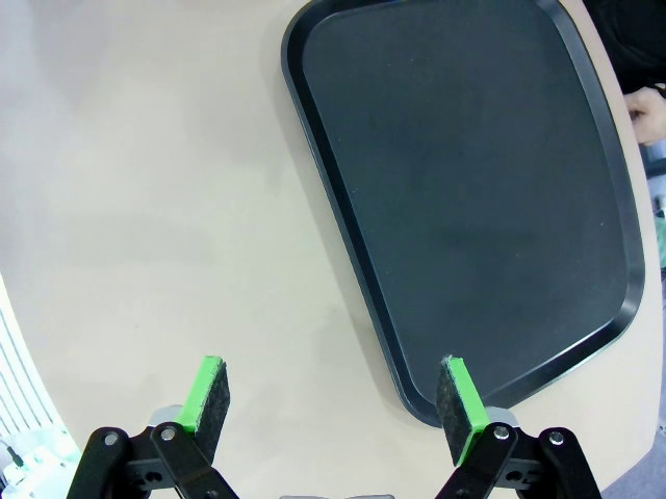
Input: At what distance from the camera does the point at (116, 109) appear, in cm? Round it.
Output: 23 cm
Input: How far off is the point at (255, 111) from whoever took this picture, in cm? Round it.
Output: 24 cm
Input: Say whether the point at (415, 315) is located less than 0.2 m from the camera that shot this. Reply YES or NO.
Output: NO
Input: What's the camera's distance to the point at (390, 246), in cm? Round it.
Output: 26 cm
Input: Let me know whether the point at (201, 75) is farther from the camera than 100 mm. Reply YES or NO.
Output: YES
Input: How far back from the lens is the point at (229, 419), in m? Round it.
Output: 0.26 m
